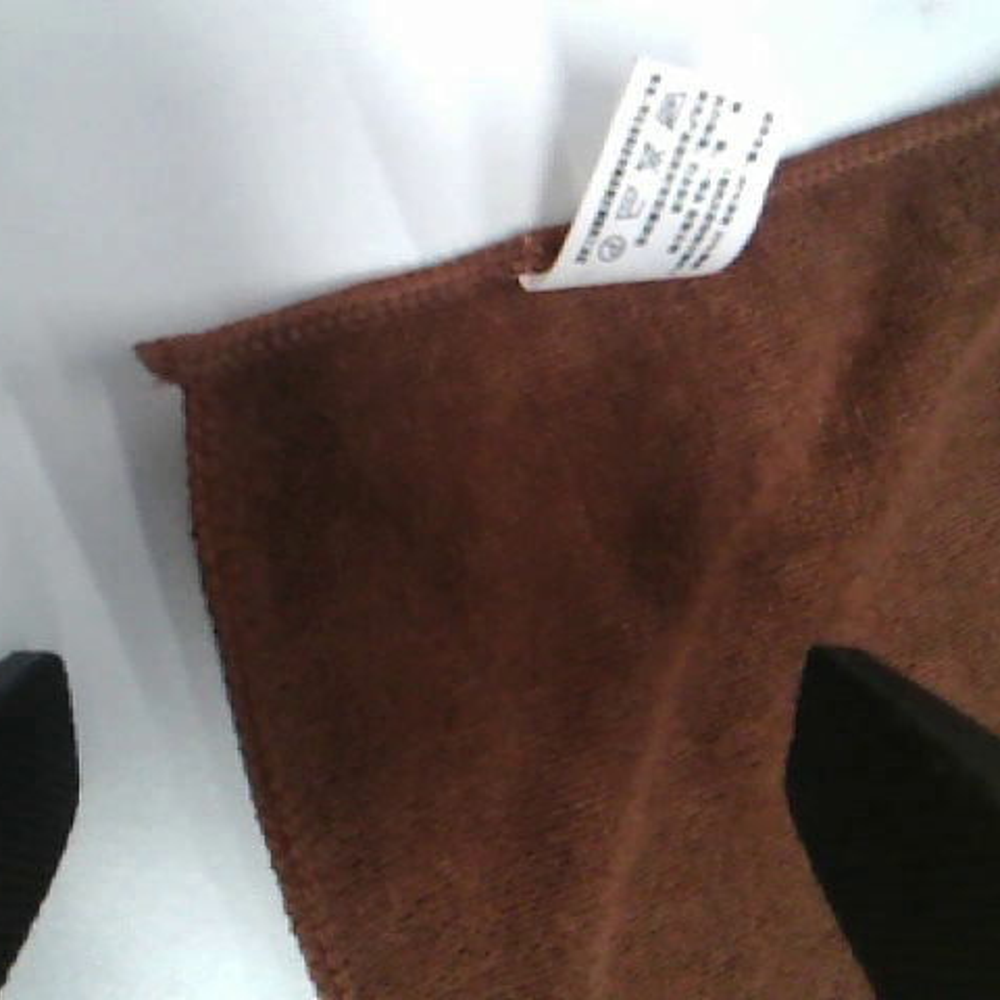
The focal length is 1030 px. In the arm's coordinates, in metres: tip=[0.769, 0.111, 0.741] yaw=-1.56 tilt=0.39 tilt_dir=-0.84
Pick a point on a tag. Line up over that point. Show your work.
Tag: at (671, 178)
Spot straight below the gripper: (392, 681)
Gap right in the picture ≈ 0.033 m
Gap up in the picture ≈ 0.066 m
Picture right, in the arm's axes = (cos(yaw), sin(yaw)) = (cos(-1.56), sin(-1.56)) = (0.011, -1.000)
Picture up, in the arm's axes = (-sin(yaw), cos(yaw)) = (1.000, 0.011)
Move = gap right × picture right + gap up × picture up = 0.033 × (0.011, -1.000) + 0.066 × (1.000, 0.011) = (0.066, -0.032) m
New position = tip + move = (0.769, 0.111) + (0.066, -0.032) = (0.835, 0.079) m
Distance to move = √(0.066² + (-0.032)²) = 0.073 m
Lined up before the move (within 0.02 m)? 0.073 ≥ 0.02, so no
